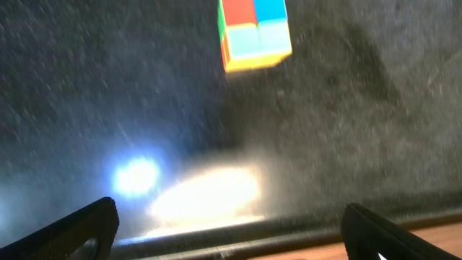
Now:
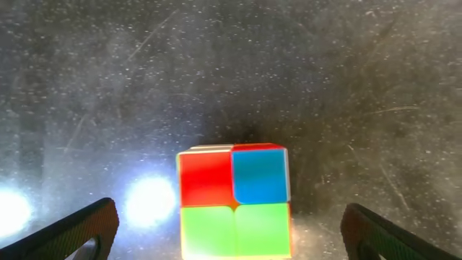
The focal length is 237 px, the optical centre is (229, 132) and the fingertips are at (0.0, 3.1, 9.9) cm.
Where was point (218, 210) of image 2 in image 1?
[248, 26]
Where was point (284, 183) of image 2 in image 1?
[283, 5]
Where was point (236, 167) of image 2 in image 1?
out of view
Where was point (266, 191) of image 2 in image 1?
[273, 10]
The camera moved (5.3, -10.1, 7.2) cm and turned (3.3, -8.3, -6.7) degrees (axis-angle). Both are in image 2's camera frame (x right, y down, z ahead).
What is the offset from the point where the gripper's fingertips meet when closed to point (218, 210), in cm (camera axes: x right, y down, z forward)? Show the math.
Match in image 1: (248, 26)
Lens distortion: small
Without the rotation = (248, 26) rotated by (-3.3, 8.3, 6.7) degrees = (294, 44)
Disparity in y = 44 - 210 = -166 px
Pixels from centre = 44 - 132 = -88 px
Depth = (focal length * move down - pixels from centre * move ahead) / disparity = (237 * (-10.1) - (-88) * 7.2) / (-166) = (-2393.7 - (-633.6)) / (-166) = -1760.1 / (-166) = 10.6 cm
Right of the camera = (x - centre x) * depth / focal length = (218 - 229) * 10.6 / 237 = -0.5 cm
Down from the camera = (y - centre y) * depth / focal length = (210 - 132) * 10.6 / 237 = 3.5 cm
From the fingertips = (right, down, depth) - fingertips = (-0.5, 3.5, 10.6) - (0.0, 3.1, 9.9) = (-0.5, 0.4, 0.7) cm
Between the fingers? yes
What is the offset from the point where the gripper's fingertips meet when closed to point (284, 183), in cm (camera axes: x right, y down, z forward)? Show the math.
Match in image 1: (283, 5)
Lens distortion: small
Without the rotation = (283, 5) rotated by (-3.3, 8.3, 6.7) degrees = (333, 26)
Disparity in y = 26 - 183 = -157 px
Pixels from centre = 26 - 132 = -106 px
Depth = (focal length * move down - pixels from centre * move ahead) / disparity = (237 * (-10.1) - (-106) * 7.2) / (-157) = (-2393.7 - (-763.2)) / (-157) = -1630.5 / (-157) = 10.4 cm
Right of the camera = (x - centre x) * depth / focal length = (284 - 229) * 10.4 / 237 = 2.4 cm
Down from the camera = (y - centre y) * depth / focal length = (183 - 132) * 10.4 / 237 = 2.2 cm
From the fingertips = (right, down, depth) - fingertips = (2.4, 2.2, 10.4) - (0.0, 3.1, 9.9) = (2.4, -0.9, 0.5) cm
Between the fingers? maybe
